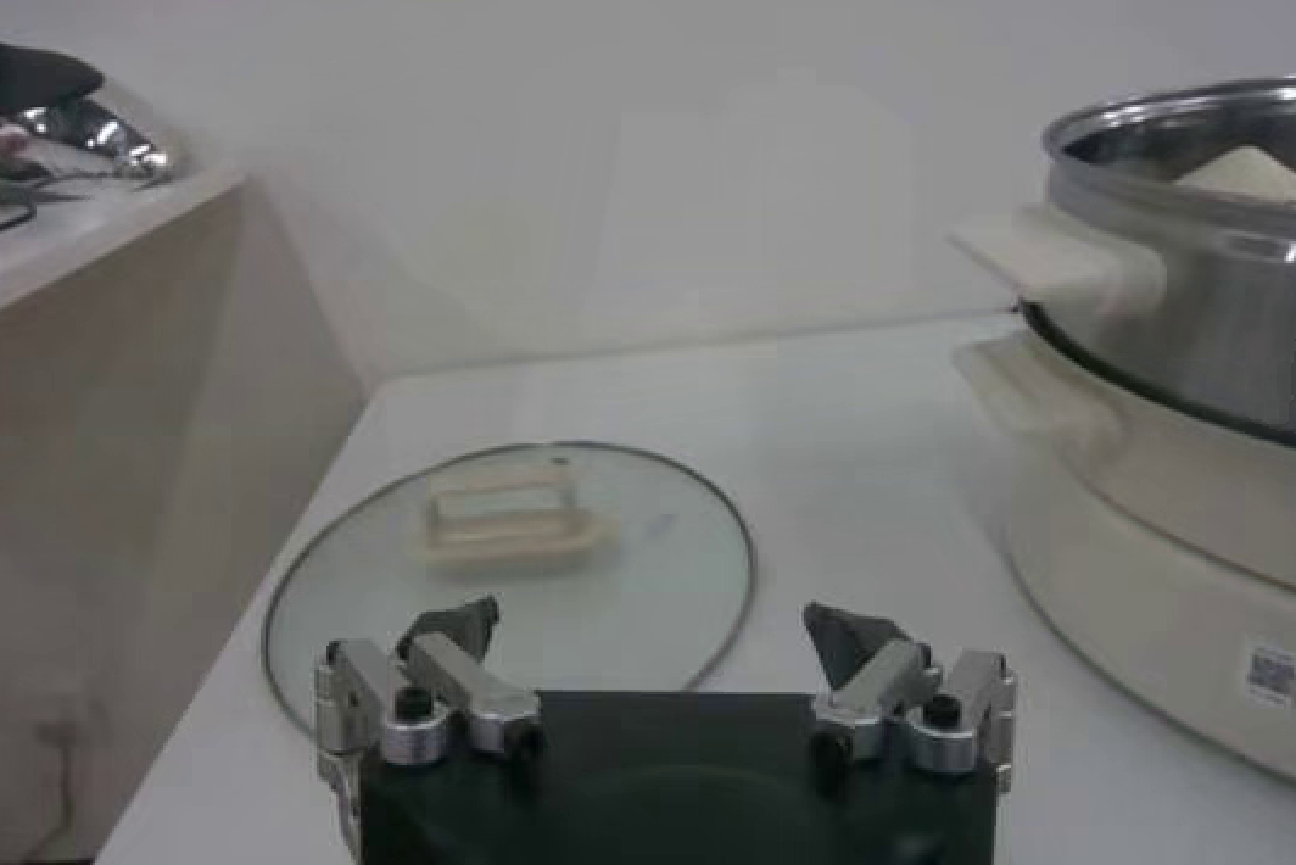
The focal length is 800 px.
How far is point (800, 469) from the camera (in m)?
0.53
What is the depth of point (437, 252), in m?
0.69
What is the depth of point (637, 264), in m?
0.69
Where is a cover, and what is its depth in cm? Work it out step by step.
Position in the image: (510, 578)
Opposite edges: (266, 609), (751, 546)
Size in the image = √((751 − 266)² + (609 − 546)²) = 489 px
Actual size ≈ 28.4 cm
Distance = focal length × actual size ÷ size in the image = 800 × 28.4 ÷ 489 = 46.5 cm
